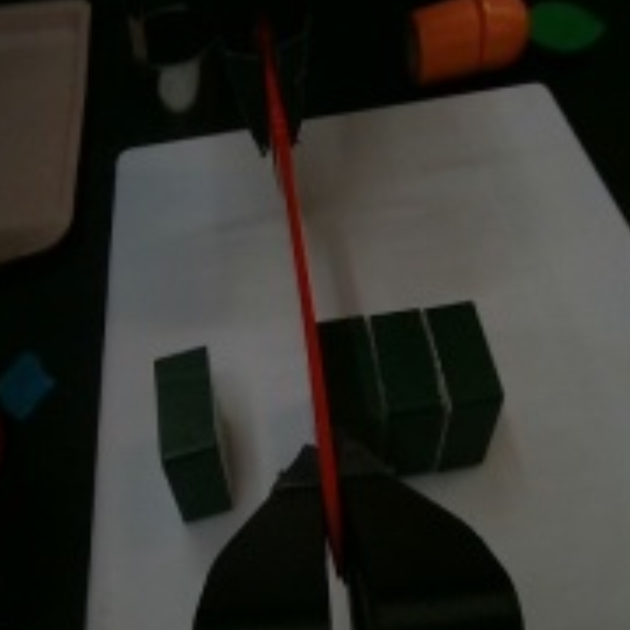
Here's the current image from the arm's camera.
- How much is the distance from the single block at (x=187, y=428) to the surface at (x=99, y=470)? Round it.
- Roughly 6 cm.
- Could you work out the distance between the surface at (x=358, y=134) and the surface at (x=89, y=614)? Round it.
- Just about 24 cm.
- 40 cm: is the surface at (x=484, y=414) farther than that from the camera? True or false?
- False
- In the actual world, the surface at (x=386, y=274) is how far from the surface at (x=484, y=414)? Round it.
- 9 cm or so.
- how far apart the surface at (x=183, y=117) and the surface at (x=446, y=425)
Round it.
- Best guess: 23 cm.
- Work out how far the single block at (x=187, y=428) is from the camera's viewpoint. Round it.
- Depth: 18 cm.
